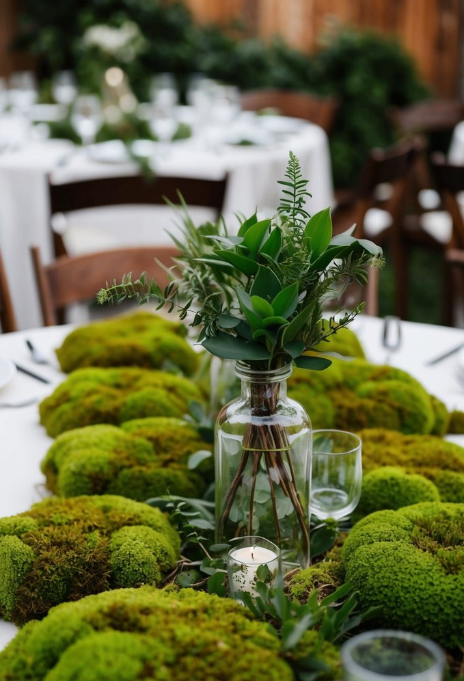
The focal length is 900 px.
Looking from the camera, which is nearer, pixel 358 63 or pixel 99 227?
pixel 99 227

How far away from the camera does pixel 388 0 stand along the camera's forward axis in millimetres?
6409

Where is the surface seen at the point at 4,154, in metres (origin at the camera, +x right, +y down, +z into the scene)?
(-0.85, -0.69, 3.38)

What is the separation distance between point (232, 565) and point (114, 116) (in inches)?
120

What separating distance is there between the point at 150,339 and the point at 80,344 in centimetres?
12

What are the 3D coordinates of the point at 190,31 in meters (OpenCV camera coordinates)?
(-0.27, -2.06, 6.03)

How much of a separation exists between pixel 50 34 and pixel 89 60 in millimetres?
1636

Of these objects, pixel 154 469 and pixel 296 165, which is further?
pixel 154 469

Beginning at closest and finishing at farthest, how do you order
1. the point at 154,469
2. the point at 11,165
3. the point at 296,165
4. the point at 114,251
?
the point at 296,165 → the point at 154,469 → the point at 114,251 → the point at 11,165

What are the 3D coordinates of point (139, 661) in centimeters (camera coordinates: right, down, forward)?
(-7, 24, 68)

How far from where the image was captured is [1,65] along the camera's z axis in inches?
235

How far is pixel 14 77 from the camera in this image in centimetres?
443

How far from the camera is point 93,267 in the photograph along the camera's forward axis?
2112mm

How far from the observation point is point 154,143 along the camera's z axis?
11.6 feet

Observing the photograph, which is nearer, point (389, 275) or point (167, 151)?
point (167, 151)

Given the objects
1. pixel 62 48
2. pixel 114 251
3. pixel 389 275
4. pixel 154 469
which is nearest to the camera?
pixel 154 469

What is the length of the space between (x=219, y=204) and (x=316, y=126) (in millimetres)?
1856

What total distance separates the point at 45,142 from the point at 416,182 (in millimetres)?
1890

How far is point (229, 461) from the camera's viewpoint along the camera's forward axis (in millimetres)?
969

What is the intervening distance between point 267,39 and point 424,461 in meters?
5.63

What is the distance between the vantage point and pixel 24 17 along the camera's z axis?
19.1 ft

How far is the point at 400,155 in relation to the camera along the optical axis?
3.23m

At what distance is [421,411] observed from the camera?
1.28m
